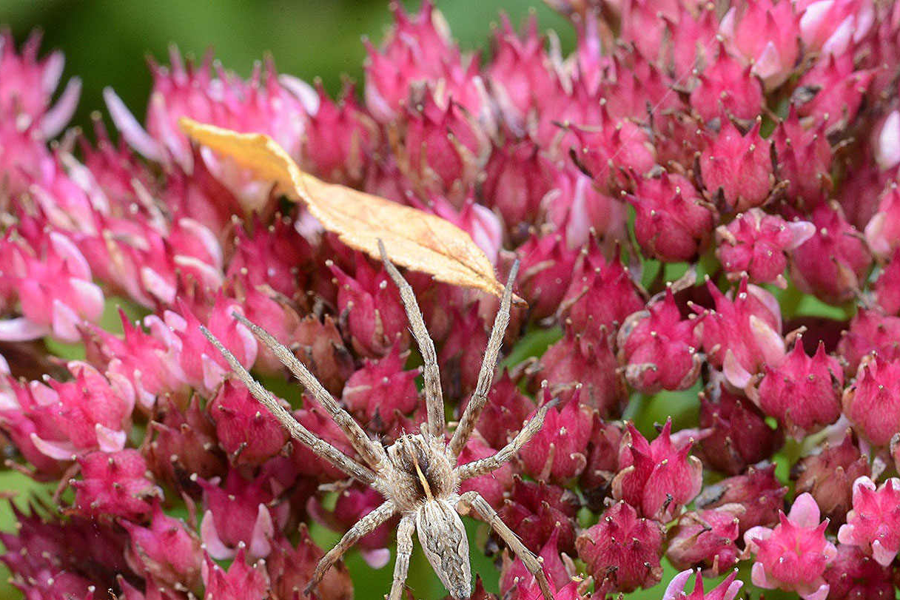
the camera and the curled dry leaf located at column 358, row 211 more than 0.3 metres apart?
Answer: No
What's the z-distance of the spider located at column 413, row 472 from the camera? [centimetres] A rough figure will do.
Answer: Looks like 15 centimetres.
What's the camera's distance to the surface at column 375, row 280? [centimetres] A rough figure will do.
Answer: Estimated at 16 centimetres.
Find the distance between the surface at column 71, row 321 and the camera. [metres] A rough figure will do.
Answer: I'd say 0.16 metres.
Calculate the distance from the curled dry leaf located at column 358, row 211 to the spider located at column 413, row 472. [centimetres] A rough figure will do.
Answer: ~2 centimetres
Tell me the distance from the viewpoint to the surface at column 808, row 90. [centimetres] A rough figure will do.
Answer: About 16 centimetres.
